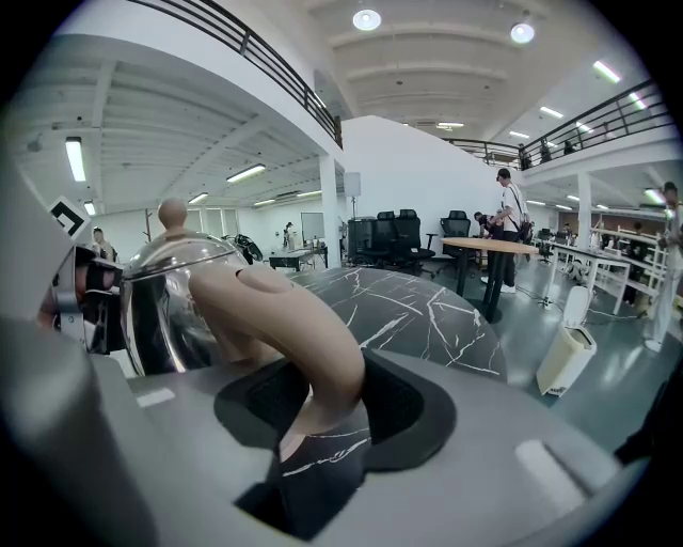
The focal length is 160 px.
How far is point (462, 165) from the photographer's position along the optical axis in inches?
106.52

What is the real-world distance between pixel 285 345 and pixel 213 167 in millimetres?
4494

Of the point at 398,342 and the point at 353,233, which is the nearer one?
the point at 398,342

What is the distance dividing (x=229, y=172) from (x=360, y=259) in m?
3.855

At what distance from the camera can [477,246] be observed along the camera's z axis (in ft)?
3.333

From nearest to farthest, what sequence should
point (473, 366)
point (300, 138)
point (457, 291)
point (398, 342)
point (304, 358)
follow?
point (304, 358), point (473, 366), point (398, 342), point (457, 291), point (300, 138)

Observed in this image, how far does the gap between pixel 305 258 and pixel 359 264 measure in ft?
3.914

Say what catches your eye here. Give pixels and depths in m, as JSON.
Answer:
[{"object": "handle", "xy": [282, 321], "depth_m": 0.095}]

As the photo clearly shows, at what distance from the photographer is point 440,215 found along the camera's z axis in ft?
10.275

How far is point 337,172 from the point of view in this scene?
377.0 cm

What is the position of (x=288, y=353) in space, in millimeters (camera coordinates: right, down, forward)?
(-32, 54, 97)

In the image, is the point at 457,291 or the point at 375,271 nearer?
the point at 375,271

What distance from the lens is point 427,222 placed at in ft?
10.683

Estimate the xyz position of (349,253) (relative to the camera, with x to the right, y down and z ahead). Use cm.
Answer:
(23.7, -35.6, 328.0)

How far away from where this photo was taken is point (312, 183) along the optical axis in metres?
5.123

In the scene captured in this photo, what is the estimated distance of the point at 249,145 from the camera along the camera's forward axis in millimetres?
2328

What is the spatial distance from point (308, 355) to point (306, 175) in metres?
5.429

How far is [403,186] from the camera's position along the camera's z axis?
3232mm
